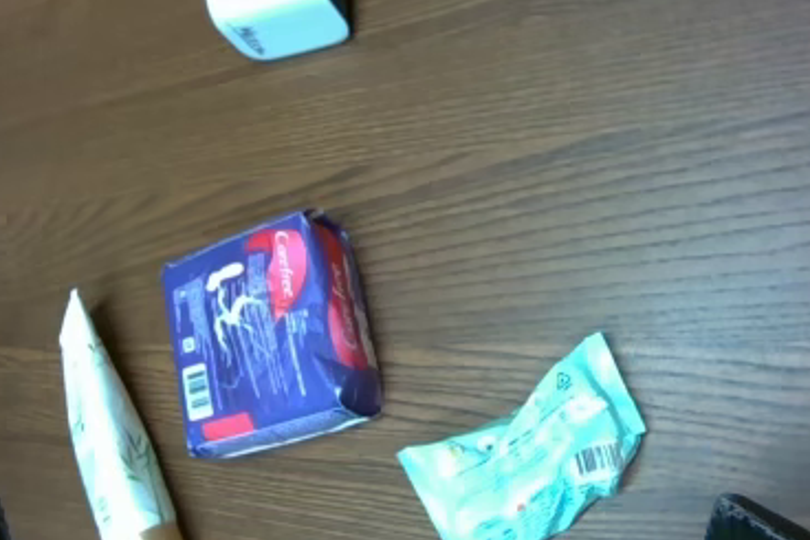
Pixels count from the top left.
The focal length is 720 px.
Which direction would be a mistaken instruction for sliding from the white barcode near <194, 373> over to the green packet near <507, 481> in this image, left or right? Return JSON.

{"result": "left"}

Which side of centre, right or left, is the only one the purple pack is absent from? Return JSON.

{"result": "right"}

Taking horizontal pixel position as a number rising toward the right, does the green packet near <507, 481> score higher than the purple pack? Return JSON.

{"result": "yes"}

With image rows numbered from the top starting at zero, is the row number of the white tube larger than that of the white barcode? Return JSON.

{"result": "yes"}

